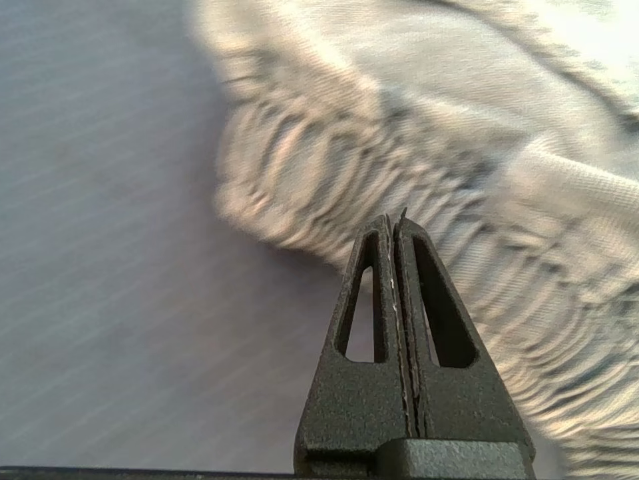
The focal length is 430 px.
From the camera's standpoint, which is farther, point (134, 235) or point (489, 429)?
point (134, 235)

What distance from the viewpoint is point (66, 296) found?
0.512 ft

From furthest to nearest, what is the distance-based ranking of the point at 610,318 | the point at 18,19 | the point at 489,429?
the point at 18,19, the point at 610,318, the point at 489,429

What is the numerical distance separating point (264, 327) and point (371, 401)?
0.091 metres

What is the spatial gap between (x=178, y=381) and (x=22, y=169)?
94mm

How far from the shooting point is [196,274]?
0.163 m

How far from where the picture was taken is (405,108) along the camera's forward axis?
0.453 ft

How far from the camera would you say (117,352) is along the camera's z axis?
155 mm

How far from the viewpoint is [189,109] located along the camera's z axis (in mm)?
175

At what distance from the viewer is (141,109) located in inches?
6.81

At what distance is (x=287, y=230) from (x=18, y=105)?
0.111 metres

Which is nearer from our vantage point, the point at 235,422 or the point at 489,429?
the point at 489,429

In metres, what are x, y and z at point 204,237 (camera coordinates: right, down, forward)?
(-0.043, -0.001, 0.166)

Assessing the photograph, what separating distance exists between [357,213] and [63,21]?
139 millimetres

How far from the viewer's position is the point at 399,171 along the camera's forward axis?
144 millimetres

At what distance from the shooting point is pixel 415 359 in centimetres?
8.3

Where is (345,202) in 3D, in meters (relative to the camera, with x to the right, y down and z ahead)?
(0.009, -0.013, 0.148)

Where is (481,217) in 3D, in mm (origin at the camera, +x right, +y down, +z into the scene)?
(53, -8, 139)

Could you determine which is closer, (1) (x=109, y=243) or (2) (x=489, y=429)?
(2) (x=489, y=429)

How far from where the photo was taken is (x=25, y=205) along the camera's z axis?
160mm

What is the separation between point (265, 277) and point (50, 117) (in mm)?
99

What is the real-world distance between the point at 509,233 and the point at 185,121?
12.8 cm

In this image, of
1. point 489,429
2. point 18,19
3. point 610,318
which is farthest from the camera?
point 18,19
